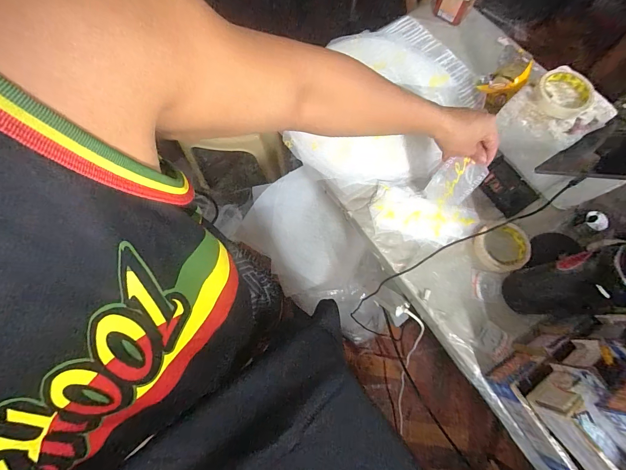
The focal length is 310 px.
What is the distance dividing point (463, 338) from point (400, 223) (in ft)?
0.774

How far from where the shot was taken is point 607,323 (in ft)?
1.492

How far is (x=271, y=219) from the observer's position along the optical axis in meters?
0.929

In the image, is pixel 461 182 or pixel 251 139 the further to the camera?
pixel 251 139

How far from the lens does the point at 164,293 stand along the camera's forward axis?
0.670ft

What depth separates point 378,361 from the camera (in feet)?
4.045

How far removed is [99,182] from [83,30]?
2.41 inches

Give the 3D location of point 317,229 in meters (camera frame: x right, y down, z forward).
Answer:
(0.014, -0.017, 0.951)

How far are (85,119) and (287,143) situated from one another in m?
0.540

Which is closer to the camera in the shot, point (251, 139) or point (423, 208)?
point (423, 208)

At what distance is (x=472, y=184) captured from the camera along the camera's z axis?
1.714ft

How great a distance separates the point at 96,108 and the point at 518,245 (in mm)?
670

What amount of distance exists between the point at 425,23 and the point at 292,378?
88.2 centimetres

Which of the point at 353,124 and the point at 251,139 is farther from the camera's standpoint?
the point at 251,139

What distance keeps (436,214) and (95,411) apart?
59.0 centimetres

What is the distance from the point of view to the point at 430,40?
2.513 feet

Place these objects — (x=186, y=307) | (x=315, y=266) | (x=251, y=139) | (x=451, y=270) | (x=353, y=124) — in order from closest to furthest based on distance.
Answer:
(x=186, y=307) → (x=353, y=124) → (x=451, y=270) → (x=315, y=266) → (x=251, y=139)

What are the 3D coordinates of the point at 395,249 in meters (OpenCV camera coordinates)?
(0.159, 0.028, 0.593)

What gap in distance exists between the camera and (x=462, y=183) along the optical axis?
530 millimetres

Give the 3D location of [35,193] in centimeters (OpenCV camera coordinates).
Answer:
(-11.2, -1.7, 12.5)

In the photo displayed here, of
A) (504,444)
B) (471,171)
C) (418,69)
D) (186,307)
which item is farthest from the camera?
(504,444)

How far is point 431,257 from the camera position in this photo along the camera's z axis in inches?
22.87

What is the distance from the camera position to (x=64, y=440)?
223 millimetres
